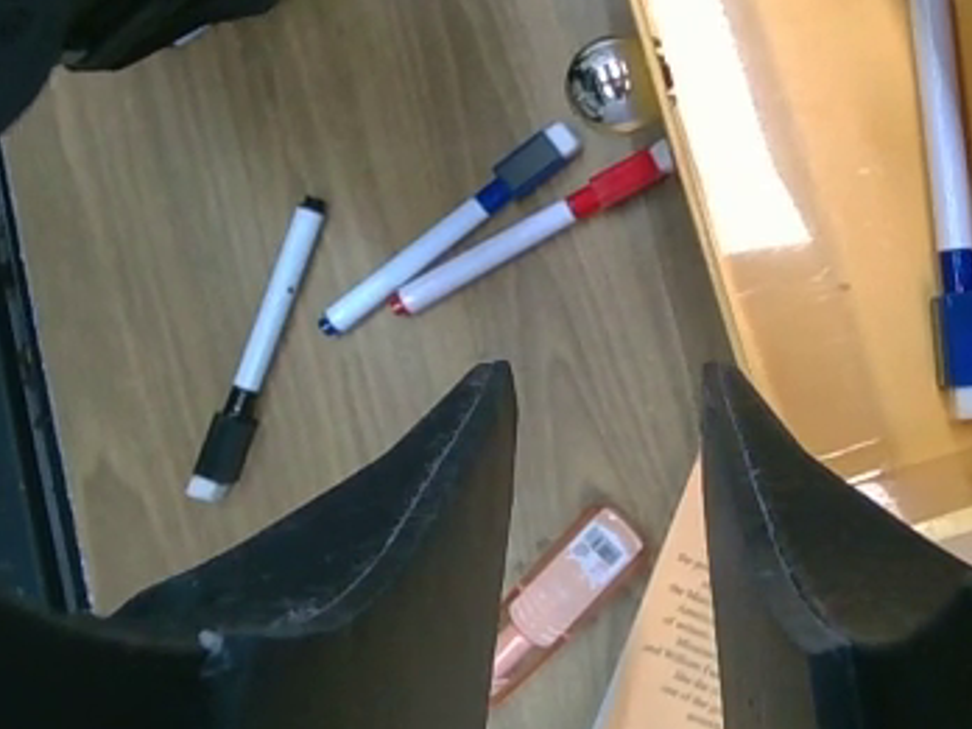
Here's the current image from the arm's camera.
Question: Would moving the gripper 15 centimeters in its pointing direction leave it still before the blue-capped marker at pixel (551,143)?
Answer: yes

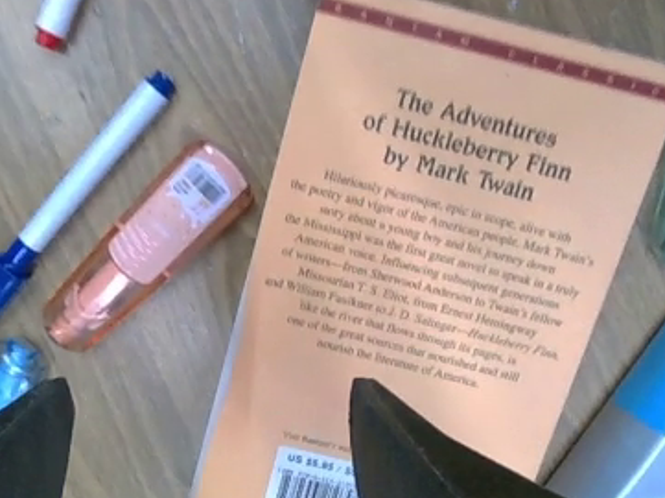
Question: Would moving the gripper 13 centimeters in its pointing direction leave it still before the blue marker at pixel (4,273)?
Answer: no

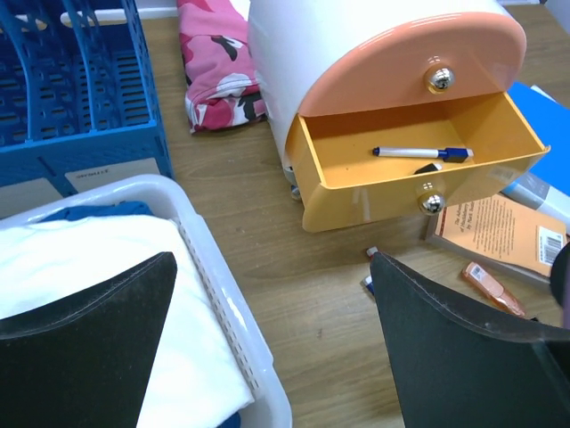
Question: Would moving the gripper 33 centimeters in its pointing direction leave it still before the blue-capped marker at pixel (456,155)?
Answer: no

